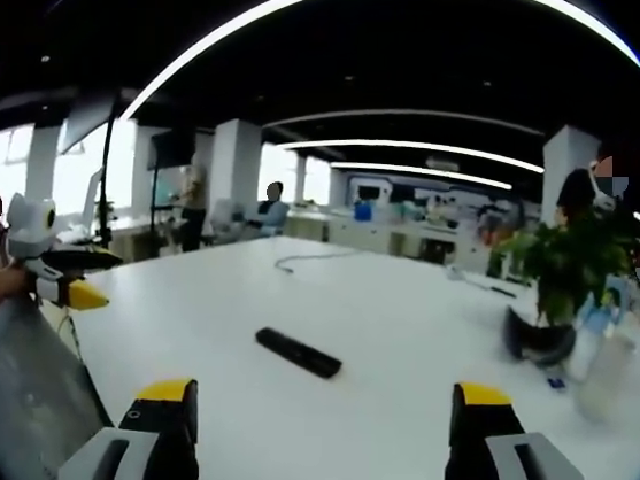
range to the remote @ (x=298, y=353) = 31.6 cm.
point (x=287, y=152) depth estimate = 511.5 cm.
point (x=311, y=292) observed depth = 59.4 cm.
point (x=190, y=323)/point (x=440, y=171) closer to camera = Point (x=190, y=323).
